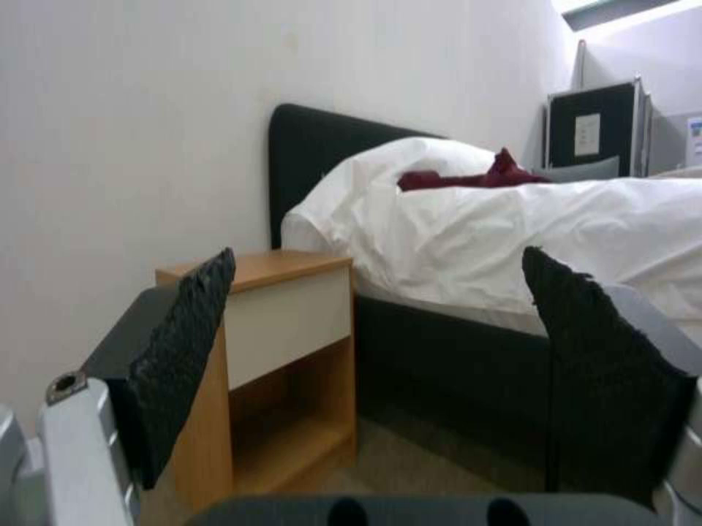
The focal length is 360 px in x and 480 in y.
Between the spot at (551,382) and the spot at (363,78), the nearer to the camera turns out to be the spot at (551,382).
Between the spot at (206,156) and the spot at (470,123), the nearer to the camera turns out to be the spot at (206,156).
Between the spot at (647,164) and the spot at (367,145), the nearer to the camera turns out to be the spot at (367,145).
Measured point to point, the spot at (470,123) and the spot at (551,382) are 6.9 feet apart.
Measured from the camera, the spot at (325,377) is 3.4 feet away.
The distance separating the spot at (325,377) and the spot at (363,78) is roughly 3.8 feet.
